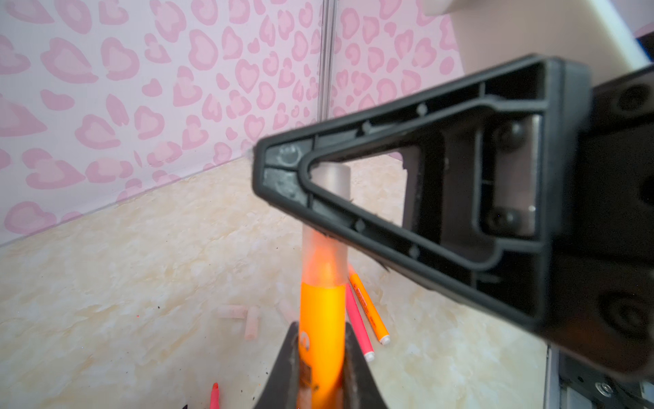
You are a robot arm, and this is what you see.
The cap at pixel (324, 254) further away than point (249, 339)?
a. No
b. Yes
a. No
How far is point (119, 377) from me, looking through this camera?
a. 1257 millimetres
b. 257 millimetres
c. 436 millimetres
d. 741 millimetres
b. 257 millimetres
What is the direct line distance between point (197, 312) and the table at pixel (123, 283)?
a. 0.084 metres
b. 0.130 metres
b. 0.130 metres
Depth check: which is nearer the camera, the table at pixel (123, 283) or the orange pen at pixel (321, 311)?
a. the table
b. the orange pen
b. the orange pen
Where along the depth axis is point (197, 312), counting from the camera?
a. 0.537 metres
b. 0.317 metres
b. 0.317 metres
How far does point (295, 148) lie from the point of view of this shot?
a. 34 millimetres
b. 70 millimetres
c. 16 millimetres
b. 70 millimetres
